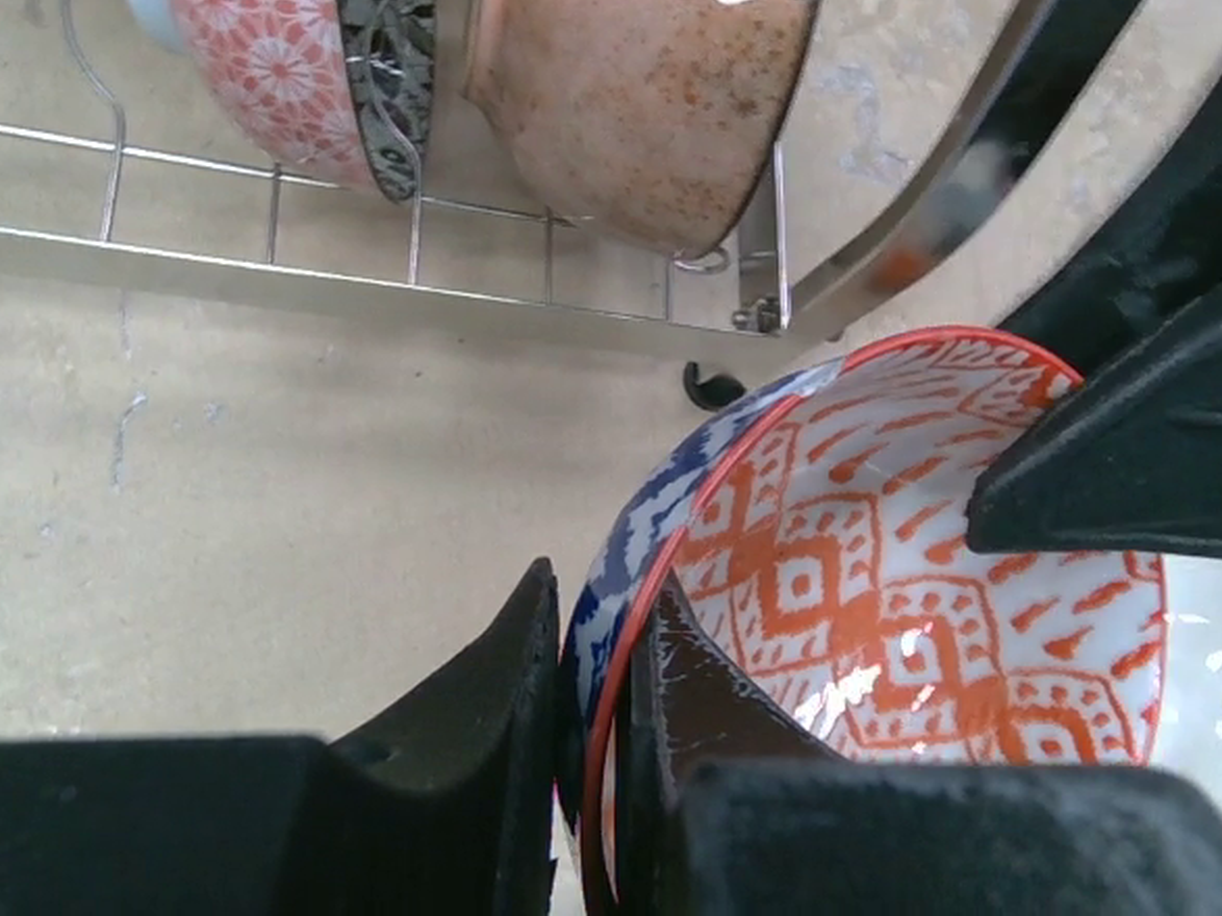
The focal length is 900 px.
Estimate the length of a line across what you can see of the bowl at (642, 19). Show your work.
Real size ≈ 7.4 cm
Opposite edges: (469, 49), (792, 91)
Apparent size = sqrt((792 - 469)^2 + (91 - 49)^2) = 326 px
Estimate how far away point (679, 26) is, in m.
0.178
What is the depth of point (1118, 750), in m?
0.162
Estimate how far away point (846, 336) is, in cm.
35.1
